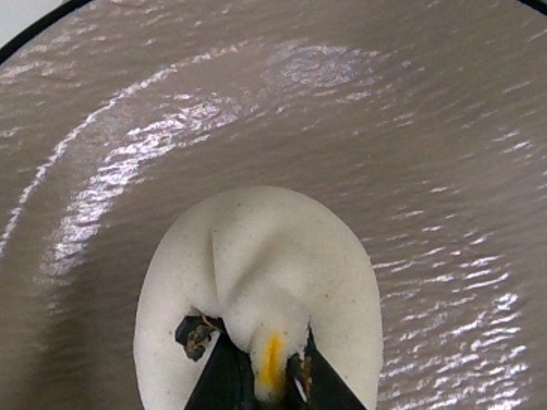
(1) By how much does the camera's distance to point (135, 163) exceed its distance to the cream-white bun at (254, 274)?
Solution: 77mm
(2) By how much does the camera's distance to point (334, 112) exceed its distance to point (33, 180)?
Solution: 24mm
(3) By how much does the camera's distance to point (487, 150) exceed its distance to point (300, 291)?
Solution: 82mm
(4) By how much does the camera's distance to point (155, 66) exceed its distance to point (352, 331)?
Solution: 69mm
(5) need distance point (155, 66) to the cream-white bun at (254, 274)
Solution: 98mm
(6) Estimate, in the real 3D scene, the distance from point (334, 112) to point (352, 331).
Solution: 92mm
